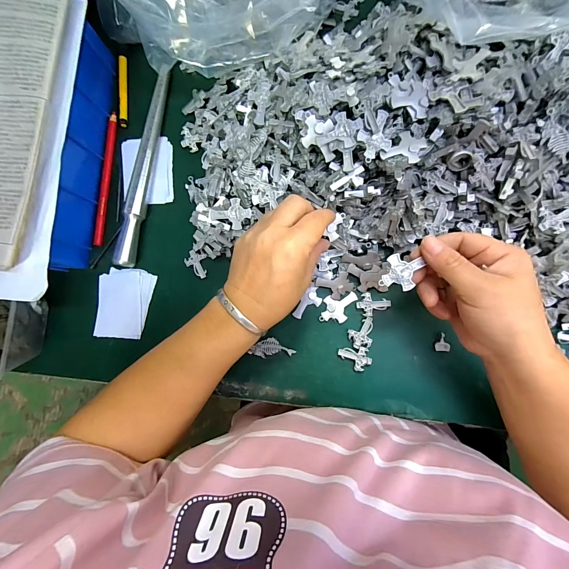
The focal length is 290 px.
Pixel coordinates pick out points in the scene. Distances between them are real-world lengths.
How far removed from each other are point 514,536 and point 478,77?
0.327m

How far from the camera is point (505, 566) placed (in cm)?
14.2

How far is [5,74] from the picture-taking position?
258 millimetres

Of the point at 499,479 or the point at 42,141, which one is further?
the point at 42,141

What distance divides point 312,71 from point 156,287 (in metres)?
0.278

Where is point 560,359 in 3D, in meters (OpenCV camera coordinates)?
(0.194, 0.053, 0.207)

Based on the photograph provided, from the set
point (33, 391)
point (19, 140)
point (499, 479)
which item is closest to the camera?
point (499, 479)

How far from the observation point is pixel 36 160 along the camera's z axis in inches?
10.11

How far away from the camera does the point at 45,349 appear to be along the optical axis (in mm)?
348

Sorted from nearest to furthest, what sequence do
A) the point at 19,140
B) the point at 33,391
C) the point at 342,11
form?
1. the point at 19,140
2. the point at 342,11
3. the point at 33,391

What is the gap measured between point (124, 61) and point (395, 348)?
1.543 ft

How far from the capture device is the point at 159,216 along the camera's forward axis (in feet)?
1.148

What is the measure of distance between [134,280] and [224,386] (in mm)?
161

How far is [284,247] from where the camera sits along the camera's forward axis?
8.73 inches

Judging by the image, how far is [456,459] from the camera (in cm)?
21.2

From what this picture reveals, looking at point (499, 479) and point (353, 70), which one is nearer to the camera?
point (499, 479)

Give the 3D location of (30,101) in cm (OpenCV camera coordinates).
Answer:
(-22.1, -15.9, 25.5)

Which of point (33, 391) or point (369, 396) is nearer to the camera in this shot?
point (369, 396)

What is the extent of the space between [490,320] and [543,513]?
0.385ft

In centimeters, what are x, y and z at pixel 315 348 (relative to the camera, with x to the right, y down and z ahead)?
(3.4, 6.9, 32.0)

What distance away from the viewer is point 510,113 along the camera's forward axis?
0.883ft

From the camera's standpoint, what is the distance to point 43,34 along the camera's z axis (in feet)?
0.850

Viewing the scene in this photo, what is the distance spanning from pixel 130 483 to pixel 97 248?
0.271m
